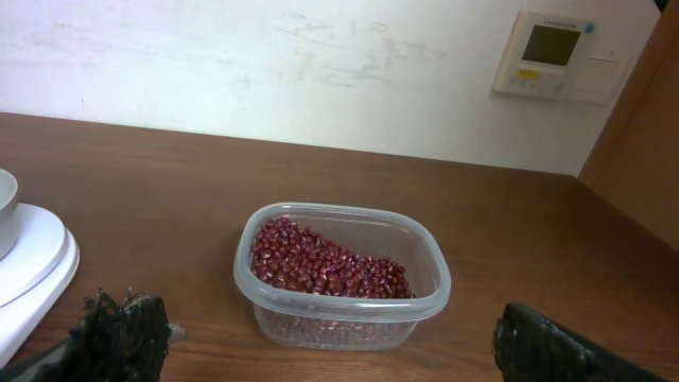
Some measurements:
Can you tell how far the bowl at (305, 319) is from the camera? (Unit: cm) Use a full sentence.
From the viewpoint of this photo, the bowl at (305, 319) is 24.5 cm away.
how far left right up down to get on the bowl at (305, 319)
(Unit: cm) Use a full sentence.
The lateral and vertical move bringing the gripper in line with the bowl at (305, 319) is 2.3 cm to the left and 11.4 cm down.
